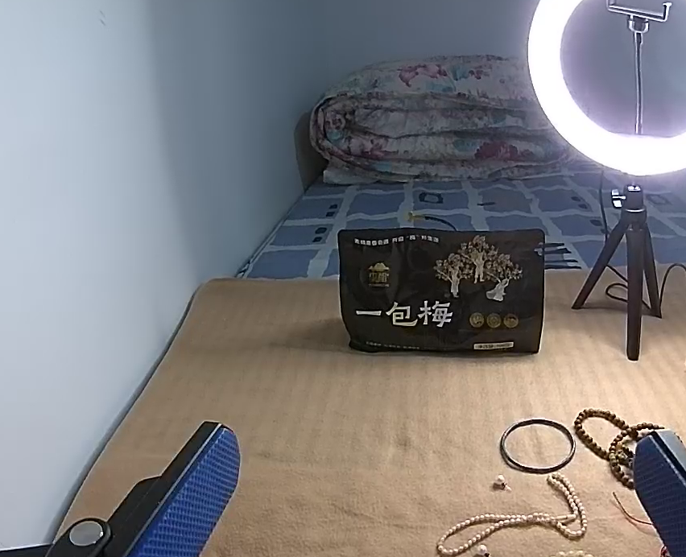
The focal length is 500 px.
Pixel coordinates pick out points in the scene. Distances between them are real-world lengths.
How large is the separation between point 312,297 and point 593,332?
400 millimetres

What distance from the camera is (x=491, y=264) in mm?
533

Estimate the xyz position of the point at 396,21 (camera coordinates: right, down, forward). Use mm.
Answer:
(154, -891, 1551)

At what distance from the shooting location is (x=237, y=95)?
90.3 cm

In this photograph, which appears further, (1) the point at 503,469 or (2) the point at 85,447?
(2) the point at 85,447

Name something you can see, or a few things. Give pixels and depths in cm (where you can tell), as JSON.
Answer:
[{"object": "black snack bag", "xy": [440, 290], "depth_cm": 55.7}, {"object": "tan blanket", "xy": [308, 410], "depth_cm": 51.0}, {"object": "folded quilt", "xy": [429, 122], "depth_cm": 123.9}, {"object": "dark bangle", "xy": [537, 443]}, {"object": "tripod", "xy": [634, 246], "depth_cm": 51.0}, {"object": "pearl necklace", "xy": [513, 523]}]

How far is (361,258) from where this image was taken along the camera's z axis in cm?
57.0

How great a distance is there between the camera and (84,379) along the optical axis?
483 mm

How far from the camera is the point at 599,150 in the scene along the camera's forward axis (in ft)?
1.58

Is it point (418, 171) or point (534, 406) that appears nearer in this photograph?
point (534, 406)

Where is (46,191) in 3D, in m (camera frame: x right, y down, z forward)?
(-0.304, -0.087, 0.431)

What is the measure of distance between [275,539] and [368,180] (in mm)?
1066

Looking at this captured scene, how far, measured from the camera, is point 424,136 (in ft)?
4.12

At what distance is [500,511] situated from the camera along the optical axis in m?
0.36

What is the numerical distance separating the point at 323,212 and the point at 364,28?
2.769 ft

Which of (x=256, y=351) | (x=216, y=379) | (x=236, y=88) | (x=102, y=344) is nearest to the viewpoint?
(x=102, y=344)

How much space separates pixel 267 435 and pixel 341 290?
0.627 feet

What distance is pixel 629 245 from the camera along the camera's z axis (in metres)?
0.52
